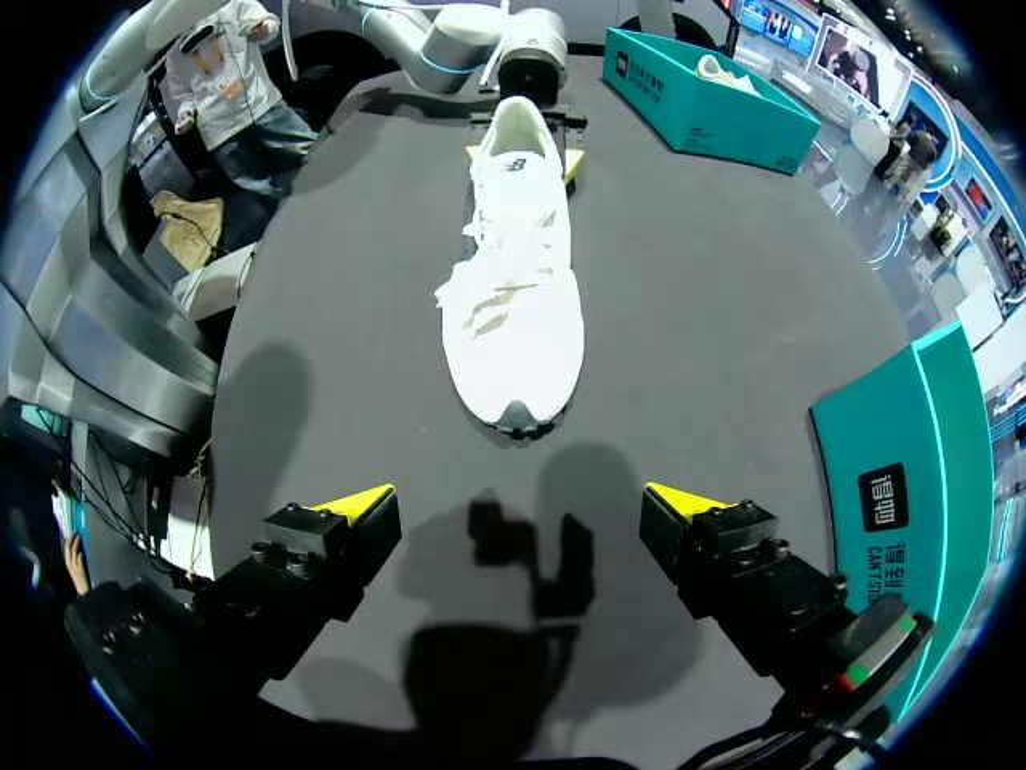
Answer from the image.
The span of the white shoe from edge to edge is nine centimetres.
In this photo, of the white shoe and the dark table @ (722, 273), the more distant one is the dark table.
